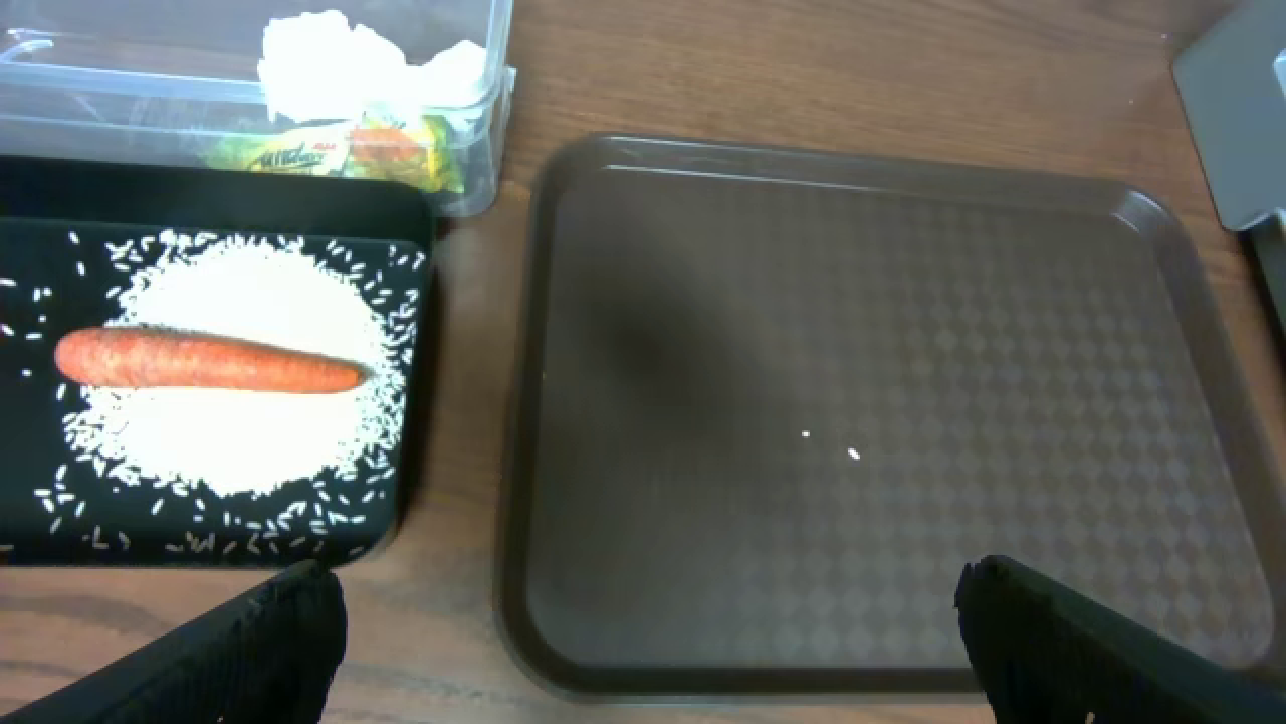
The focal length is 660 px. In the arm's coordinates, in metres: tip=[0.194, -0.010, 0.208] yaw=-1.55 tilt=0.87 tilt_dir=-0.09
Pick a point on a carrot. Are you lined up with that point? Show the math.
Carrot: at (105, 354)
Going straight down, the gripper lands at: (582, 627)
Gap right in the image: about -0.222 m
Gap up in the image: about 0.112 m
Image right, in the arm's axes = (cos(yaw), sin(yaw)) = (cos(-1.55), sin(-1.55)) = (0.021, -1.000)
Image up, in the arm's axes = (-sin(yaw), cos(yaw)) = (1.000, 0.021)
Move = gap right * image right + gap up * image up = -0.222 * (0.021, -1.000) + 0.112 * (1.000, 0.021) = (0.107, 0.224) m
Goal = tip + move = (0.194, -0.010) + (0.107, 0.224) = (0.301, 0.214) m
Length of the move = sqrt(0.107^2 + 0.224^2) = 0.248 m
Lined up (within 0.02 m)? 0.248 >= 0.02, so no
